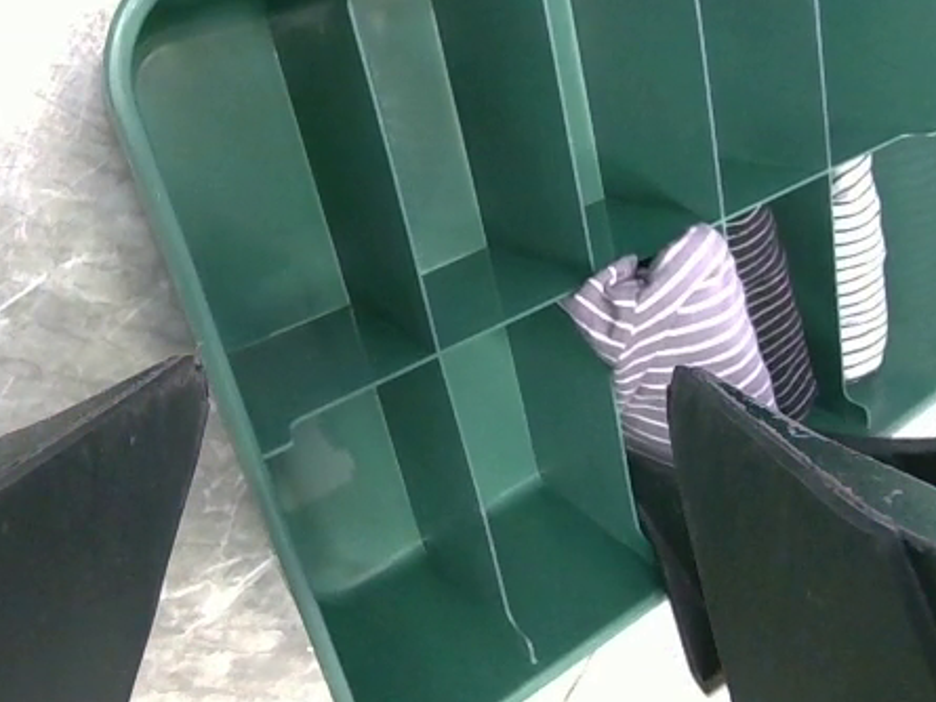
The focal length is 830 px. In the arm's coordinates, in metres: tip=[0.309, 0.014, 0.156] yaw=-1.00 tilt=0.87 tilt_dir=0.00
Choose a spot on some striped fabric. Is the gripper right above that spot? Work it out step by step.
Striped fabric: at (669, 314)
Going straight down, the gripper lands at: (215, 268)
Gap right in the picture ≈ 0.125 m
Gap up in the picture ≈ -0.014 m
Picture right, in the arm's axes = (cos(yaw), sin(yaw)) = (cos(-1.00), sin(-1.00)) = (0.540, -0.841)
Picture up, in the arm's axes = (-sin(yaw), cos(yaw)) = (0.841, 0.540)
Move = gap right × picture right + gap up × picture up = 0.125 × (0.540, -0.841) + (-0.014) × (0.841, 0.540) = (0.056, -0.113) m
Target = tip + move = (0.309, 0.014) + (0.056, -0.113) = (0.365, -0.099) m
Distance to move = √(0.056² + (-0.113)²) = 0.126 m
Lined up (within 0.02 m)? 0.126 ≥ 0.02, so no
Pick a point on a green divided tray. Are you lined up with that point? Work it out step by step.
Green divided tray: at (371, 204)
Going straight down, the gripper lands at: (215, 268)
Gap right in the picture ≈ 0.034 m
Gap up in the picture ≈ 0.022 m
Picture right, in the arm's axes = (cos(yaw), sin(yaw)) = (cos(-1.00), sin(-1.00)) = (0.540, -0.841)
Picture up, in the arm's axes = (-sin(yaw), cos(yaw)) = (0.841, 0.540)
Move = gap right × picture right + gap up × picture up = 0.034 × (0.540, -0.841) + 0.022 × (0.841, 0.540) = (0.037, -0.017) m
Target = tip + move = (0.309, 0.014) + (0.037, -0.017) = (0.346, -0.003) m
Distance to move = √(0.037² + (-0.017)²) = 0.041 m
Lined up (within 0.02 m)? 0.041 ≥ 0.02, so no
